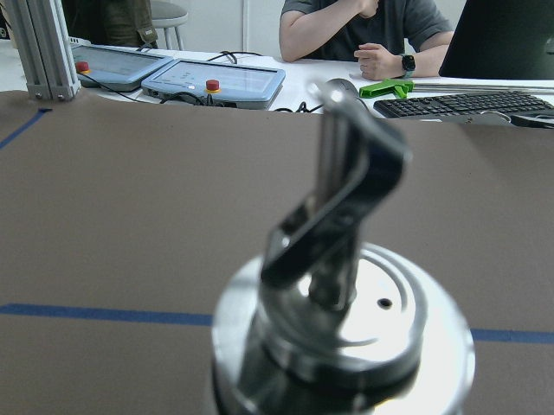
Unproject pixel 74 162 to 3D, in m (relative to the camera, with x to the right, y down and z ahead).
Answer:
(-0.234, -0.051, 0.462)

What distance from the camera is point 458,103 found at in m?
0.94

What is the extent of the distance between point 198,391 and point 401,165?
0.20 m

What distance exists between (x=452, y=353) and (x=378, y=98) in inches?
35.93

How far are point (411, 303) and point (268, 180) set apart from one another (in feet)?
1.04

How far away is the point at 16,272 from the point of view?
0.32 m

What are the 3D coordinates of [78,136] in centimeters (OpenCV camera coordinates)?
(-25.7, -9.0, 51.4)

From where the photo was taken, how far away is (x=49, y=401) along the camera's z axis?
0.24 metres

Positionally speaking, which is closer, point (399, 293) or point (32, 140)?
point (399, 293)

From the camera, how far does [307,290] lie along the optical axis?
151 millimetres

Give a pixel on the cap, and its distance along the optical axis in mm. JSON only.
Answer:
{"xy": [347, 328], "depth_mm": 142}

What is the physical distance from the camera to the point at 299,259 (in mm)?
138

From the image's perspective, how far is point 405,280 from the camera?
162mm

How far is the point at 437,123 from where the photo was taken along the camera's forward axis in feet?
2.05

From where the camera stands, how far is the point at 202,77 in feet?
3.12

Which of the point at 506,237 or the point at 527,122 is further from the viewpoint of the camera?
the point at 527,122

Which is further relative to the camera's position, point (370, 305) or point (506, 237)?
point (506, 237)

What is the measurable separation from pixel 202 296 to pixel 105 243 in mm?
109
